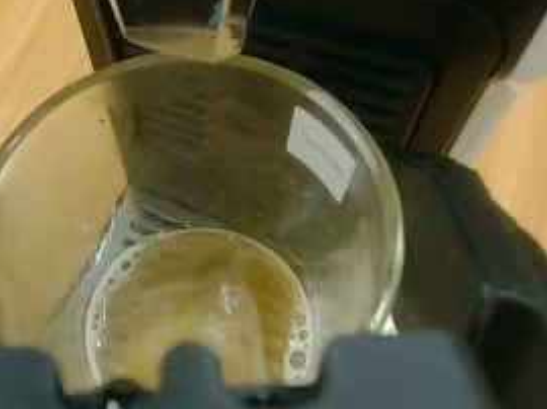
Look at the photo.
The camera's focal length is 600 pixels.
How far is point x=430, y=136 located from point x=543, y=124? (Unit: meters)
0.143m
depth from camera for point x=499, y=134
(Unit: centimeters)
24.9cm
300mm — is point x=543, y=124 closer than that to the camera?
yes
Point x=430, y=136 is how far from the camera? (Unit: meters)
0.130m
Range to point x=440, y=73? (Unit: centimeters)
11.6cm
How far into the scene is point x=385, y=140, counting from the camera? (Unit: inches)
5.2in
